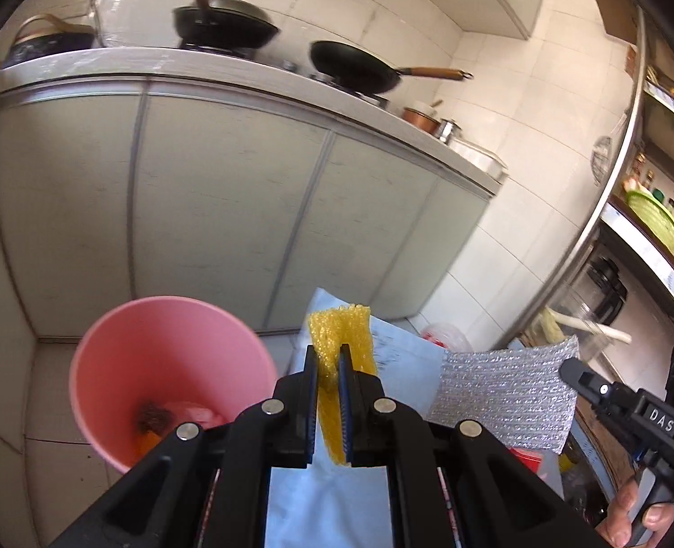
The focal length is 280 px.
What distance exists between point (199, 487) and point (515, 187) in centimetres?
118.4

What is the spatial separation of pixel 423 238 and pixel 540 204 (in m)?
0.494

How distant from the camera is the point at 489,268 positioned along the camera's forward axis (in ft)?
3.299

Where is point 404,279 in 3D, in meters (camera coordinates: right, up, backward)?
(0.259, -0.022, -1.046)

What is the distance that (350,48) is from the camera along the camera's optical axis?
1.903 feet

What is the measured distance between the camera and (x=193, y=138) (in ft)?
1.393

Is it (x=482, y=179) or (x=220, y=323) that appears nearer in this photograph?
(x=220, y=323)

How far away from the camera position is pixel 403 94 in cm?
110.9

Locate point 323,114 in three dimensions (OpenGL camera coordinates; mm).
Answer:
(-25, 335, -512)

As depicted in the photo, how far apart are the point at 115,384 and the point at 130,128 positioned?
0.429 m

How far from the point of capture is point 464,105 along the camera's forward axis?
40.55 inches

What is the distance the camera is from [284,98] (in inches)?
17.79

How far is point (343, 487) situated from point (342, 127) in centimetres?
63.0

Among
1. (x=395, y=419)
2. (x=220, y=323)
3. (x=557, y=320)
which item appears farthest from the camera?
(x=557, y=320)

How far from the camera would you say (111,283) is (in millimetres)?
502

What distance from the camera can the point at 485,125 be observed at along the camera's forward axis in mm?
961

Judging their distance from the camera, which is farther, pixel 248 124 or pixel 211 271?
pixel 211 271

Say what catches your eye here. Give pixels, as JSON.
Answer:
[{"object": "yellow foam net sleeve", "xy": [344, 334]}]
